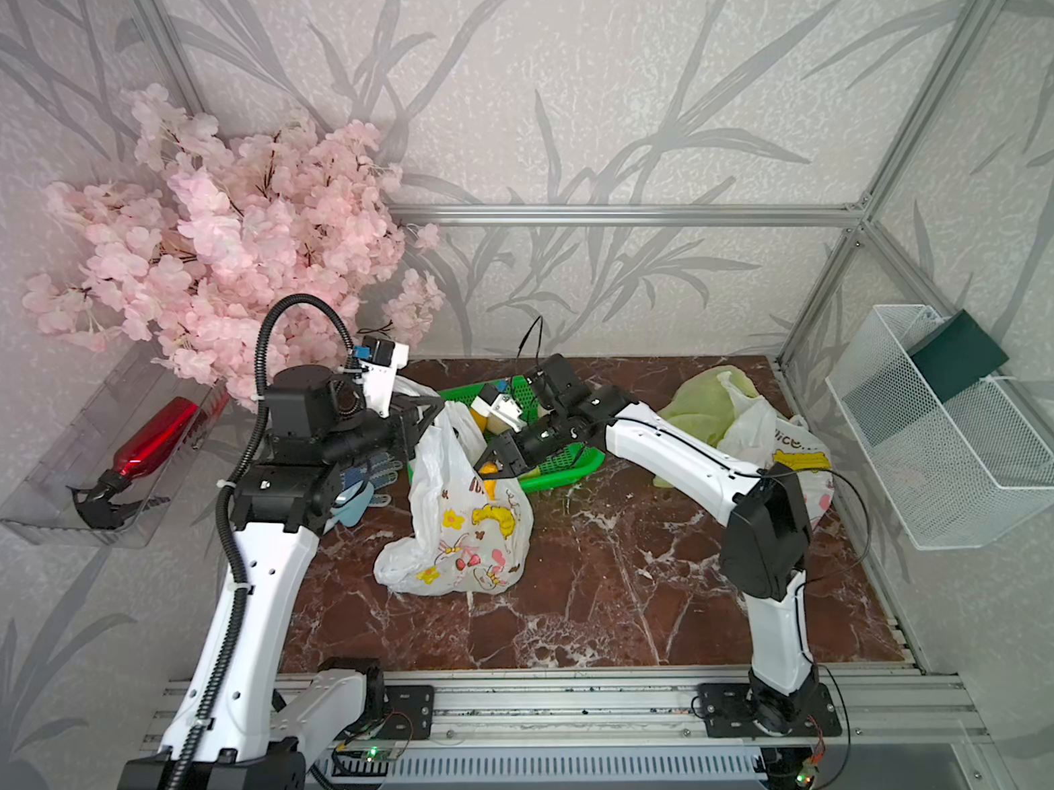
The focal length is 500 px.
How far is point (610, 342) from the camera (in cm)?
123.5
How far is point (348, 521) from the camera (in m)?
0.952
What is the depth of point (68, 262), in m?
0.612
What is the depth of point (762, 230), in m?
1.017
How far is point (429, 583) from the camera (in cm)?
79.1
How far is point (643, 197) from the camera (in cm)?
96.5
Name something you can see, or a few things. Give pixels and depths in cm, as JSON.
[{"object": "red spray bottle", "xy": [103, 508], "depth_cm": 59.7}, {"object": "aluminium front rail", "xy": [883, 710], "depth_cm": 76.4}]
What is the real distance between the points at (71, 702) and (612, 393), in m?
0.790
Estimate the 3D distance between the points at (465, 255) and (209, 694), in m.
0.869
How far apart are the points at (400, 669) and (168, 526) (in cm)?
40.6
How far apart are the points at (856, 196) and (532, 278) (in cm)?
65.1
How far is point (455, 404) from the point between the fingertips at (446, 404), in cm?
7.2
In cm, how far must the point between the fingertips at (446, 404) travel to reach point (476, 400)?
9.4
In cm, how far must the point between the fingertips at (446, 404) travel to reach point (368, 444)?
13.4
